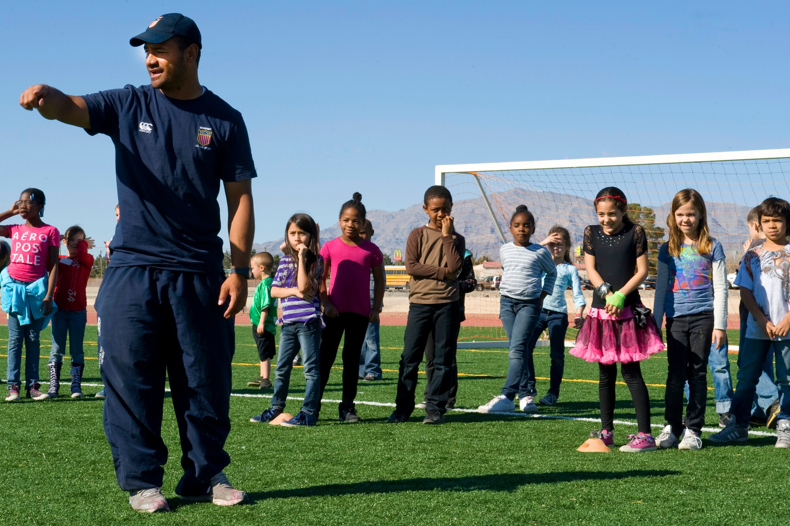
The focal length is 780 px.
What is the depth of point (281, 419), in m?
6.09
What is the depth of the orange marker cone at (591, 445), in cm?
507.8
